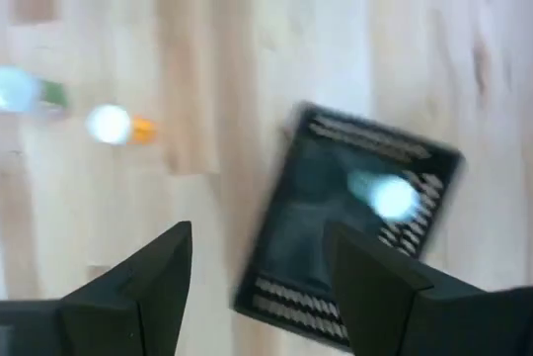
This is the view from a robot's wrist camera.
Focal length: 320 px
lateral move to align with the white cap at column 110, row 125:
9.0 cm to the left
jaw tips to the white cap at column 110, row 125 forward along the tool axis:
12.2 cm
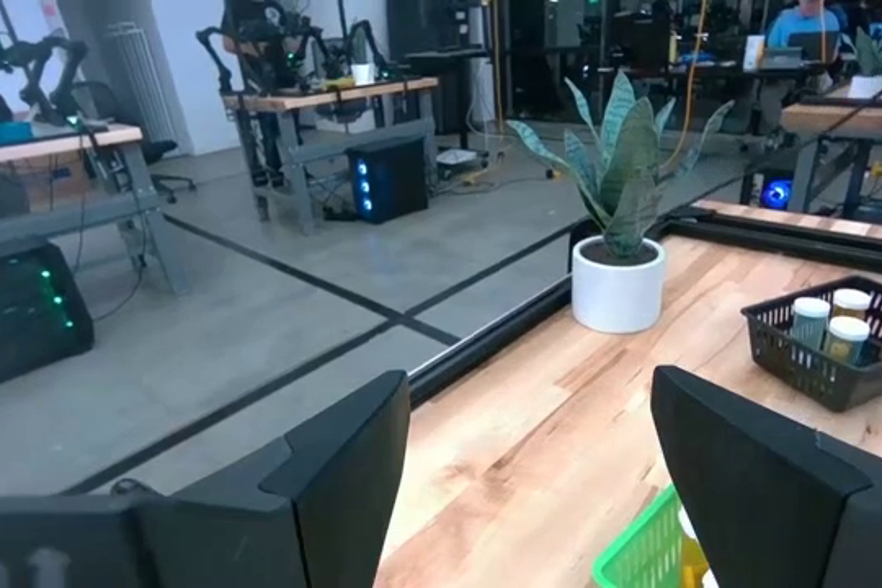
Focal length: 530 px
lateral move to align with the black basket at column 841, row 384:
26.9 cm to the right
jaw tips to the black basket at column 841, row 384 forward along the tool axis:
26.2 cm
